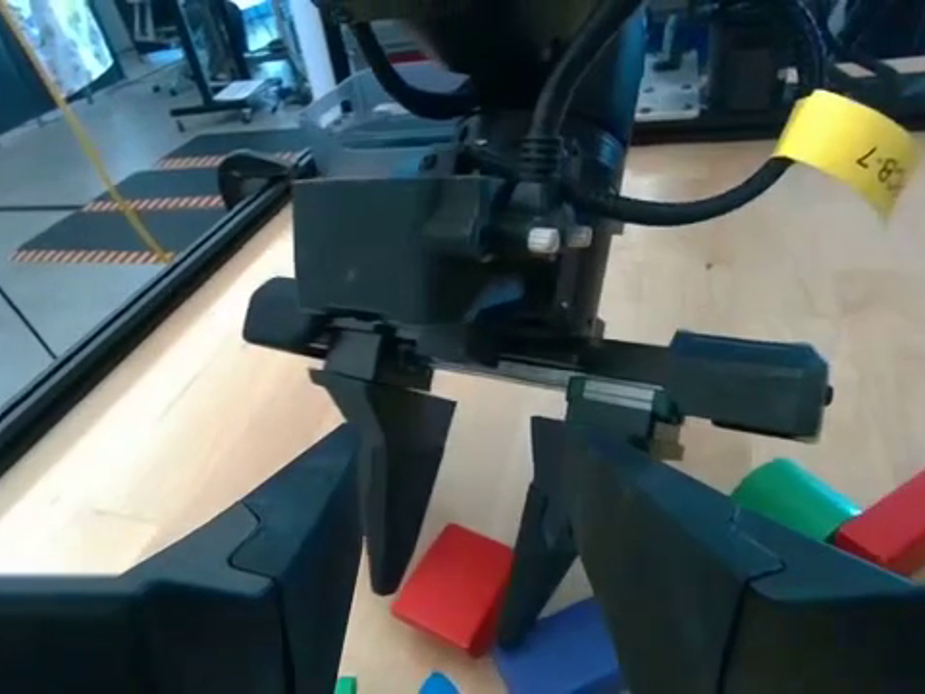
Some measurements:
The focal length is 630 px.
Question: What lateral offset separates the green block @ (781, 492) from the gripper's fingertips?
A: 11.5 centimeters left
B: 11.5 centimeters right
Answer: B

Question: How far forward along the gripper's axis does the red cube @ (451, 594) sit relative to the gripper's fingertips?
A: 1.9 centimeters
B: 11.8 centimeters
C: 3.5 centimeters
D: 6.4 centimeters
Answer: D

Question: In the camera's picture, would you move the gripper up or down to point at the green block @ (781, 492)?
A: down
B: up
Answer: A

Question: Give the along-axis distance from the fingertip plane to the green block @ (781, 492).
A: 8.4 centimeters
B: 39.7 centimeters
C: 18.3 centimeters
Answer: A

